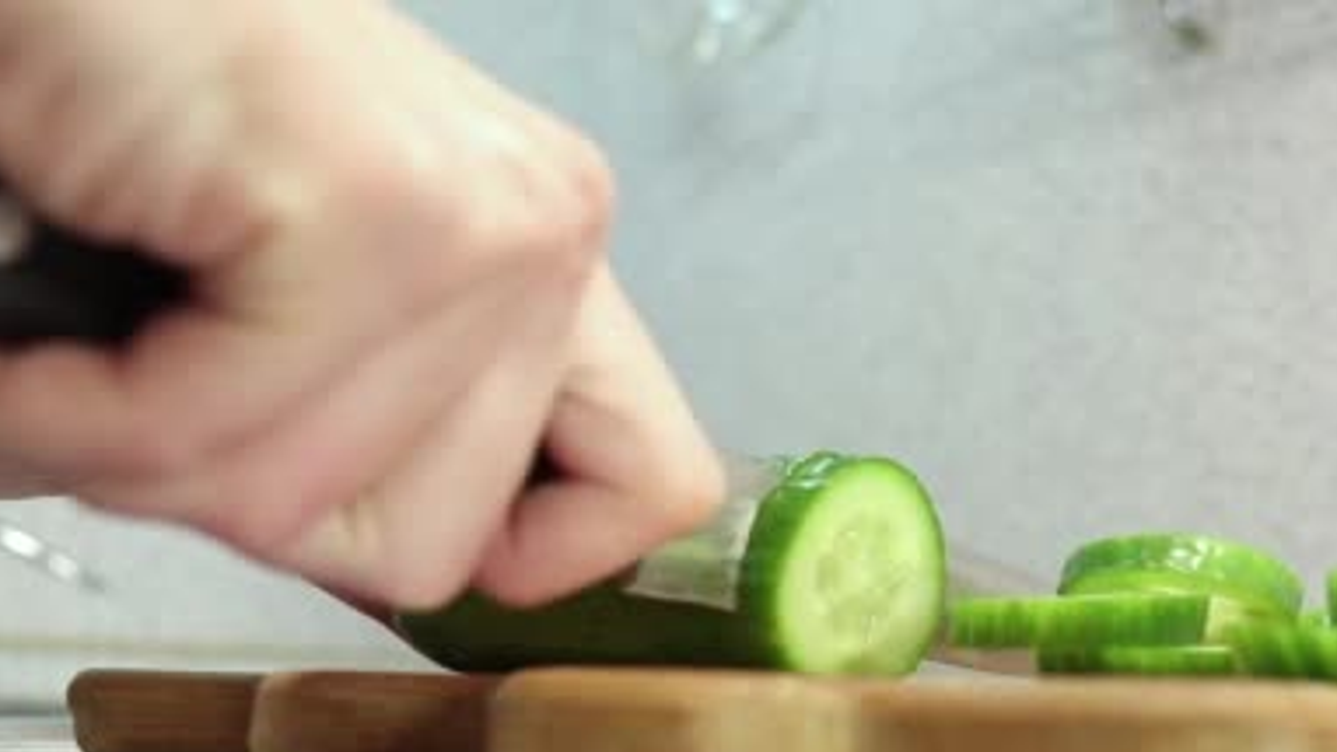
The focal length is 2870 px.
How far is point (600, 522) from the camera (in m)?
0.459
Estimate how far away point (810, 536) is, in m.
0.538
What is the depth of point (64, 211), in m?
0.358
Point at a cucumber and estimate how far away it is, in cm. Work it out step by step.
Location: (789, 592)
Edges: (418, 648), (943, 550)
Size in the image = √((943 - 418)² + (648 - 550)²) = 534 px
Physical size ≈ 10.2 cm
Distance = focal length × physical size / size in the image = 2870 × 10.2 / 534 = 54.8 cm
